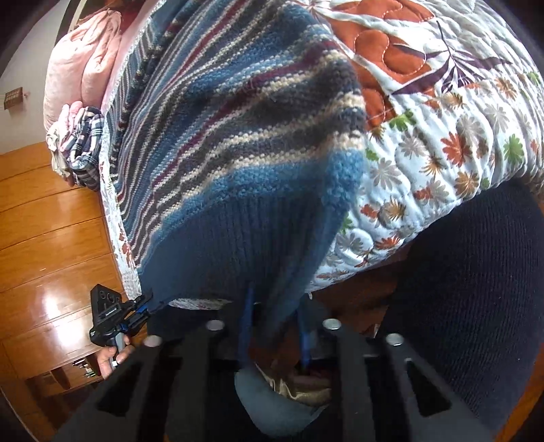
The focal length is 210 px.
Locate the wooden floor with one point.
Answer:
[51, 221]

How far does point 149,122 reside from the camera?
201mm

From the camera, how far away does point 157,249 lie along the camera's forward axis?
0.279 metres

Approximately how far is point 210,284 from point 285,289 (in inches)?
4.12

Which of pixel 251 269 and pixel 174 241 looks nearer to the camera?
pixel 251 269

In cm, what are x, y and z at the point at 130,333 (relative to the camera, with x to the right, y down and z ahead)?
(-28.4, 20.4, 31.2)

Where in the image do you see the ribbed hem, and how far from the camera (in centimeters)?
[238,245], 14.6 centimeters

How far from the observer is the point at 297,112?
0.308 feet

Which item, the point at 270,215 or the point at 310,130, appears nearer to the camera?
the point at 310,130

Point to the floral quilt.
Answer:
(442,136)

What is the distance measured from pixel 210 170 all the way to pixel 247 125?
5.1cm

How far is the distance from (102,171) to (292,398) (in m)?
0.902

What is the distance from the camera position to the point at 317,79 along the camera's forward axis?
7.9 centimetres

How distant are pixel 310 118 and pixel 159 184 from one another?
8.33 inches

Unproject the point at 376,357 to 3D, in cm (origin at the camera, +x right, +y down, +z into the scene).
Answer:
(4.0, 4.8, 6.2)

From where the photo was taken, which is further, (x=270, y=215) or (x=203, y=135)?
(x=203, y=135)

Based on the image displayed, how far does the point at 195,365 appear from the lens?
5.9cm

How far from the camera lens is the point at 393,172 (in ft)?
0.240

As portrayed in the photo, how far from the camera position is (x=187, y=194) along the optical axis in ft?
0.622

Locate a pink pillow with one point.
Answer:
(82, 68)

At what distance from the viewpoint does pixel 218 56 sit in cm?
12.5
